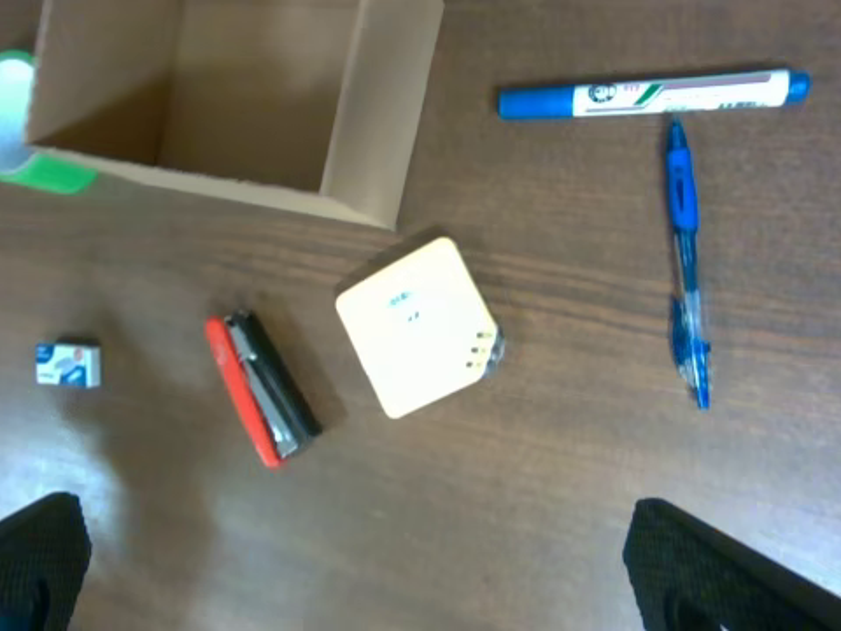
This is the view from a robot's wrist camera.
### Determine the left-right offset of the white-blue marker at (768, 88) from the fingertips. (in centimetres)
19 cm to the right or so.

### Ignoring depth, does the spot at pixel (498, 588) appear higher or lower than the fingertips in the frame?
The spot at pixel (498, 588) is lower in the frame.

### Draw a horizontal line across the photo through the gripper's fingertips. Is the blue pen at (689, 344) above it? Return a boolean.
True.

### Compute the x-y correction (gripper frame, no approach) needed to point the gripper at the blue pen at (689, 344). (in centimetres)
It's 16 cm to the right and 6 cm down in the gripper's frame.

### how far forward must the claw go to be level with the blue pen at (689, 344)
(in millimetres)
178 mm forward.

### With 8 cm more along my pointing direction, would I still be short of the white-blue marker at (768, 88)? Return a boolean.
true

